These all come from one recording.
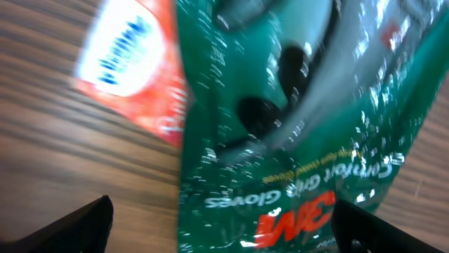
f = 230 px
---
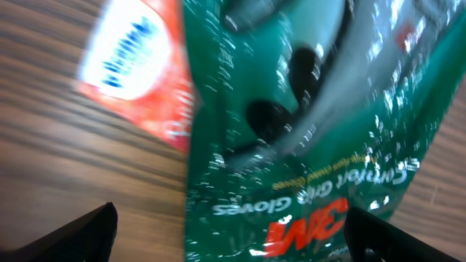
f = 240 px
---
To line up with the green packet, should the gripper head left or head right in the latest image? right
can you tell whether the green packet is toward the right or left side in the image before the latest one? right
